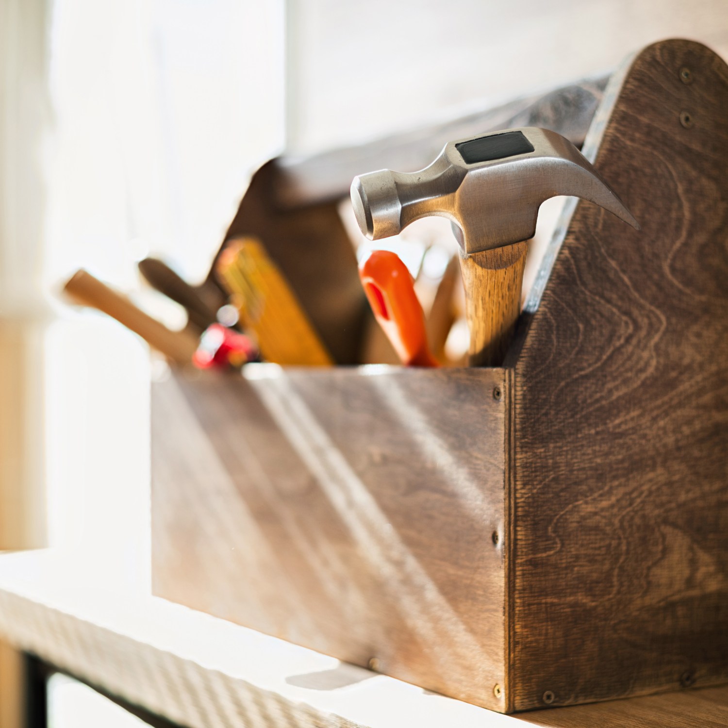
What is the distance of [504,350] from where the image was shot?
0.46 meters

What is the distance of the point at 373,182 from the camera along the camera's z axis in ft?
1.24

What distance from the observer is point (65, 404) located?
1.19m

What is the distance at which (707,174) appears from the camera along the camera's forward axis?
50 centimetres

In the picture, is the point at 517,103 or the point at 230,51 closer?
the point at 517,103

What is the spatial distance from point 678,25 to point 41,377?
979mm

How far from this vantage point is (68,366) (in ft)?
3.90

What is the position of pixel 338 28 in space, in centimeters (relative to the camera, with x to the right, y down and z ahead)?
(-3, -44, 101)

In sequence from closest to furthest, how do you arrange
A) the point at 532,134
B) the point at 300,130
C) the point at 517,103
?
the point at 532,134 < the point at 517,103 < the point at 300,130

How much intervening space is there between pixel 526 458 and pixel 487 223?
0.44 feet

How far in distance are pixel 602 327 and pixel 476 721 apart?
0.23 m

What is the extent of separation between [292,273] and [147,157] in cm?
50

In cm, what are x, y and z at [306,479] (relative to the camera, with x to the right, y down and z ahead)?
(-4, 9, 57)

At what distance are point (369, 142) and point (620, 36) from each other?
0.82 feet

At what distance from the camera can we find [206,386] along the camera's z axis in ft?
2.17

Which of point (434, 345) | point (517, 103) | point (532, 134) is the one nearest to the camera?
point (532, 134)

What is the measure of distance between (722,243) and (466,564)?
0.89ft

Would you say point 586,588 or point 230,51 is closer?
point 586,588

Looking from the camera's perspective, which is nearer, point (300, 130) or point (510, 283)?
point (510, 283)

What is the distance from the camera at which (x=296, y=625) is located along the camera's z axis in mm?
584

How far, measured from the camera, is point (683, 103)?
49 centimetres

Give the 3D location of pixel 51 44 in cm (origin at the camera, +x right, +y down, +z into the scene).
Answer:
(-47, -48, 117)

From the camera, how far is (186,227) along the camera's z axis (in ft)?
3.84
